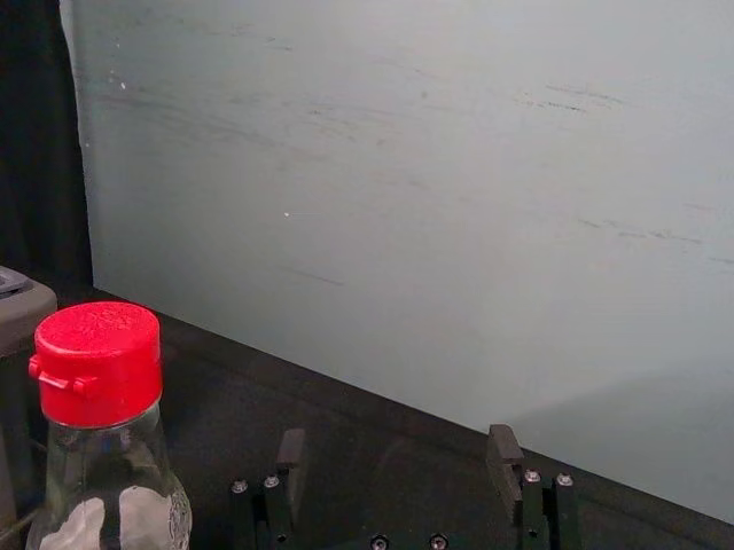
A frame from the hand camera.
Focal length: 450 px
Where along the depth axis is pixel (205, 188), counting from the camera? 744 mm
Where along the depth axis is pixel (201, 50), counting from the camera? 665 mm
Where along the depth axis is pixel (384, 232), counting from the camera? 655 mm
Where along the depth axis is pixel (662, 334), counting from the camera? 551 mm
